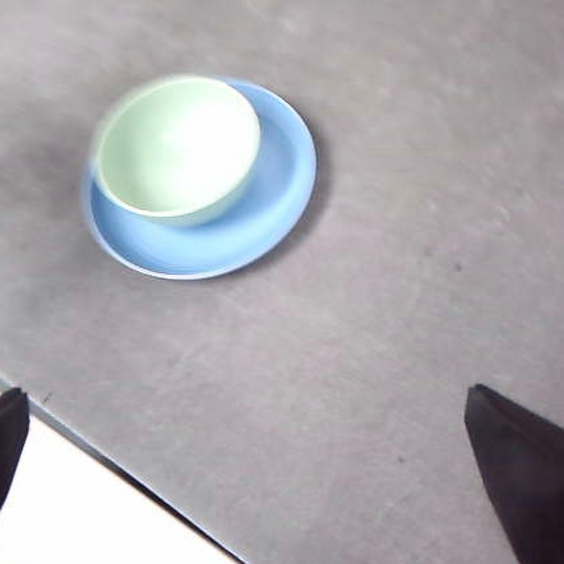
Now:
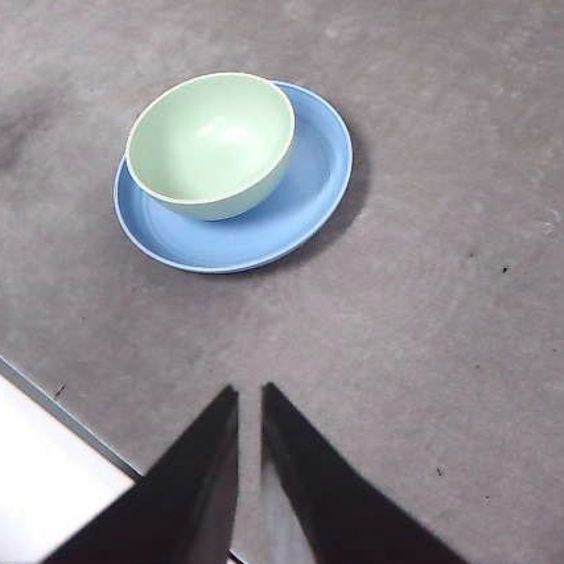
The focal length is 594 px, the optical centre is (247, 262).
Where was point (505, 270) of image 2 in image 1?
[458, 268]
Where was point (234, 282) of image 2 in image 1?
[207, 285]
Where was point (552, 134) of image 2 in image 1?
[502, 131]
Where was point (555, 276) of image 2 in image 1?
[503, 273]
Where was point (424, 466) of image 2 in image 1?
[388, 455]
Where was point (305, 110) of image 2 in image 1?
[268, 111]
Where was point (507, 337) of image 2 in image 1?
[460, 332]
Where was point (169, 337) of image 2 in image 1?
[149, 342]
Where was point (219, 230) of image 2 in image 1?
[190, 236]
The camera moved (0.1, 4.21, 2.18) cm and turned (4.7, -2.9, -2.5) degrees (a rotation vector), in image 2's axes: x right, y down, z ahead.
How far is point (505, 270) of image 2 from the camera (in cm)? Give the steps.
Same point in image 1: (458, 268)
Lens distortion: small
With the camera's turn undone = (458, 268) rotated by (-4.7, 2.9, 2.5) degrees = (492, 328)
Parallax in y = 328 − 270 = 58 px
Pixels from centre = 328 − 262 = 66 px
Depth = (focal length × move down − pixels from centre × move ahead) / parallax = (594 × 4.21 − 66 × 2.18) / 58 = (2500.74 − 143.88) / 58 = 2356.86 / 58 = 40.6 cm
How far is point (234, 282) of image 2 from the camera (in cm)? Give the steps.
Same point in image 1: (207, 285)
Lens distortion: small
With the camera's turn undone = (207, 285) rotated by (-4.7, 2.9, 2.5) degrees = (235, 333)
Parallax in y = 333 − 282 = 51 px
Pixels from centre = 333 − 262 = 71 px
Depth = (focal length × move down − pixels from centre × move ahead) / parallax = (594 × 4.21 − 71 × 2.18) / 51 = (2500.74 − 154.78) / 51 = 2345.96 / 51 = 46.0 cm
